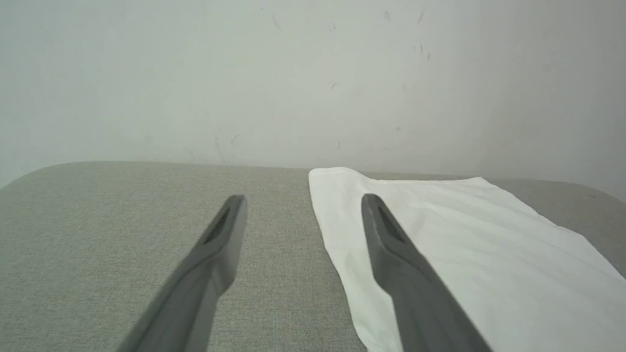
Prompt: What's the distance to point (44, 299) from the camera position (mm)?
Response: 248 mm

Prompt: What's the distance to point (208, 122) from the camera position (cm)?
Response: 61.5 cm

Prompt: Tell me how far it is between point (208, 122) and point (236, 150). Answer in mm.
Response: 83 mm

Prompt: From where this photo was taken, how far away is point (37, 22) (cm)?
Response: 49.9 cm

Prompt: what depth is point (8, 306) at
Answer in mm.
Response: 240 mm

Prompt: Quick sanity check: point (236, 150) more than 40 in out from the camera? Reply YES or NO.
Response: NO

